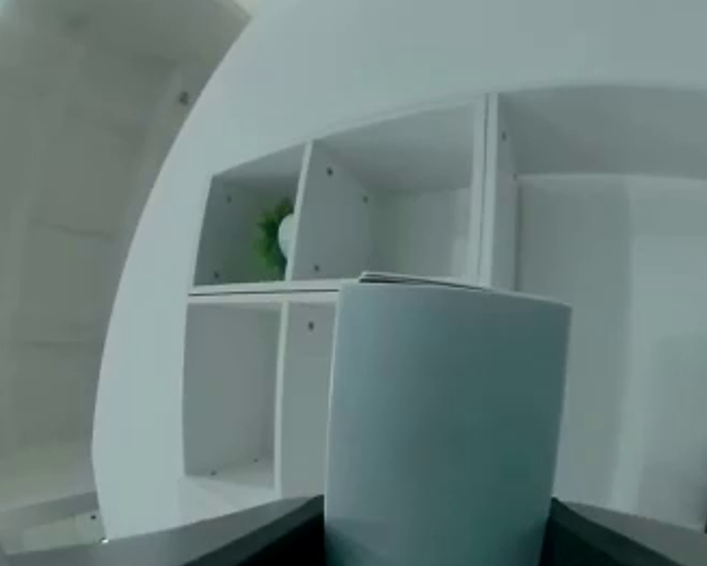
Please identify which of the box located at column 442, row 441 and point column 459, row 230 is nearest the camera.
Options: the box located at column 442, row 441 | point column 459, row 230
the box located at column 442, row 441
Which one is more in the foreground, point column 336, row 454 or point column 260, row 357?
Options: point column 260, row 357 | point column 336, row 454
point column 336, row 454
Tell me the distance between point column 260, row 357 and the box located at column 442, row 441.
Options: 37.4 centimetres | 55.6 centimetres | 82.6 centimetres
82.6 centimetres
